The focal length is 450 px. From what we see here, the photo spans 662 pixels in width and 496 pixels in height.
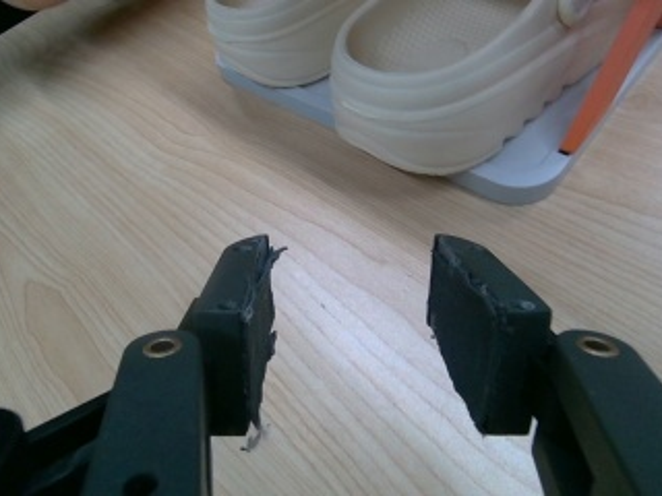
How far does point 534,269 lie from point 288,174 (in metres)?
0.13

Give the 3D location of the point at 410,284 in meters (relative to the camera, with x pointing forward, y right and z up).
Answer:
(0.200, 0.035, -0.016)

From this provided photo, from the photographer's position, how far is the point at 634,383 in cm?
6.2

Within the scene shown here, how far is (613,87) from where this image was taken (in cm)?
19.9

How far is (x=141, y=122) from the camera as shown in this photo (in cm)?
30.4

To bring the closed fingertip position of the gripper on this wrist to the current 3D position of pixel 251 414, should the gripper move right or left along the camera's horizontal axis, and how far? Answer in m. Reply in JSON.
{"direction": "left", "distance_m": 0.019}

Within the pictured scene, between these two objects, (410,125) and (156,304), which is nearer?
(410,125)

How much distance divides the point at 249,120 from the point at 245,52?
1.66 inches

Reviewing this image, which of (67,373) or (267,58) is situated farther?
(267,58)

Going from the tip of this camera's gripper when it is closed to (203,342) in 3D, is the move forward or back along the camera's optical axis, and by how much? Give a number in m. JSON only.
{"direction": "back", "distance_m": 0.040}

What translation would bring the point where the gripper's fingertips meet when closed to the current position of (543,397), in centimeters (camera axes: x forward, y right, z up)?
(-3.9, 2.9, -1.8)

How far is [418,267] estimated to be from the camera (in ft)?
0.67

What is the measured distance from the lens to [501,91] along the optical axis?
18.8cm

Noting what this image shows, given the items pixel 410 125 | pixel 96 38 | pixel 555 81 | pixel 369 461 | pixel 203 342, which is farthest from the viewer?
pixel 96 38

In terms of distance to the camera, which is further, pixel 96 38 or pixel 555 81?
pixel 96 38

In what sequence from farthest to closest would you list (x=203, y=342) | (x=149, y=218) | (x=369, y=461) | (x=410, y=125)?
(x=149, y=218), (x=410, y=125), (x=369, y=461), (x=203, y=342)

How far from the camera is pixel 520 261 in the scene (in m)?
0.20

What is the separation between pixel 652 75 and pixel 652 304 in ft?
0.46

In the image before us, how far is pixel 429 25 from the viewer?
22.8 centimetres

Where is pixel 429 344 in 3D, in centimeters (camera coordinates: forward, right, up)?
(18.3, 4.0, -3.9)

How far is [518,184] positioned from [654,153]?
0.07 m

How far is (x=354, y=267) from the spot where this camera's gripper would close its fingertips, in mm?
98

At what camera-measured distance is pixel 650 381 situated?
2.48 inches

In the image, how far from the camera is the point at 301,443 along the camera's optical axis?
6.71 inches

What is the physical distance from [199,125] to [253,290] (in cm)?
23.9

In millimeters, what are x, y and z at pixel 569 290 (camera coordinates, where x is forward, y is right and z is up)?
(186, 97, -17)

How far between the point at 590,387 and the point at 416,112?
14.4 centimetres
